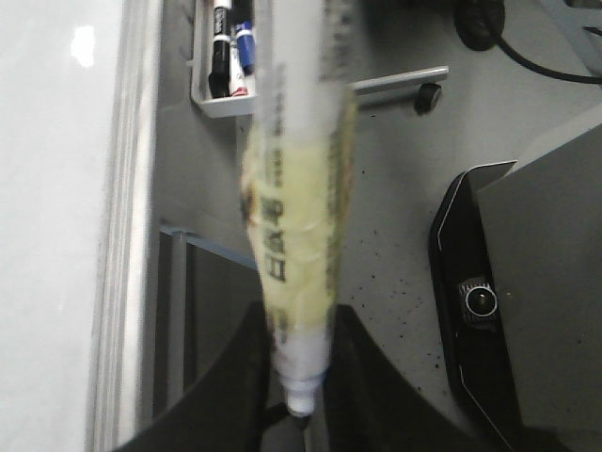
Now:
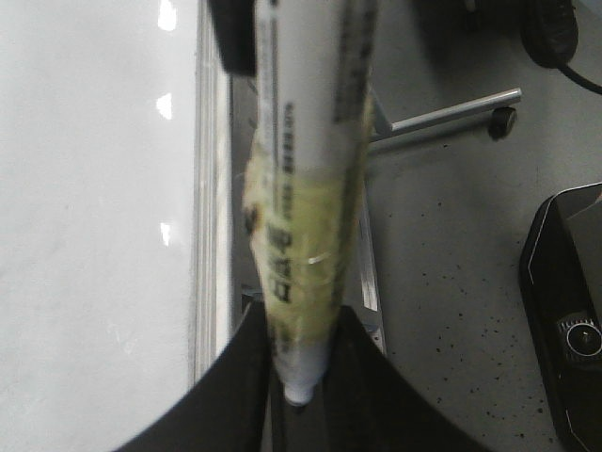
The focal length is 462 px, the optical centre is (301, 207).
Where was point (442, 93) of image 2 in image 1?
[375, 63]
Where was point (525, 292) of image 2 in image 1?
[433, 258]
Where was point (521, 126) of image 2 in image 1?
[444, 103]
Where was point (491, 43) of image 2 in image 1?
[425, 19]
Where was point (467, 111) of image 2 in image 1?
[397, 83]
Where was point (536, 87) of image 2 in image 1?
[462, 67]
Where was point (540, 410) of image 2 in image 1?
[437, 365]
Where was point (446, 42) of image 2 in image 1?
[383, 13]
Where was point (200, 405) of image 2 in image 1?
on the gripper
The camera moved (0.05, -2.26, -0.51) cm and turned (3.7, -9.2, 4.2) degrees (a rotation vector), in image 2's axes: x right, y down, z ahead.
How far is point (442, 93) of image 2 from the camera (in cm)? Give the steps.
Same point in image 1: (375, 63)
Lens distortion: small
Without the rotation = (375, 63) rotated by (-3.7, 9.2, -4.2) degrees = (442, 83)
Shift in y = 83 - 93 = -10 px
Pixels from centre = 83 - 207 = -124 px
Depth = (focal length * move down - pixels from centre * move ahead) / shift = (462 * (-2.26) - (-124) * (-0.51)) / (-10) = (-1044.12 - 63.24) / (-10) = -1107.36 / (-10) = 110.7 cm
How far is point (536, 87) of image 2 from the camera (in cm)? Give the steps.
Same point in image 1: (462, 67)
Lens distortion: small
Without the rotation = (462, 67) rotated by (-3.7, 9.2, -4.2) degrees = (536, 76)
Shift in y = 76 - 87 = -11 px
Pixels from centre = 76 - 207 = -131 px
Depth = (focal length * move down - pixels from centre * move ahead) / shift = (462 * (-2.26) - (-131) * (-0.51)) / (-11) = (-1044.12 - 66.81) / (-11) = -1110.93 / (-11) = 101.0 cm
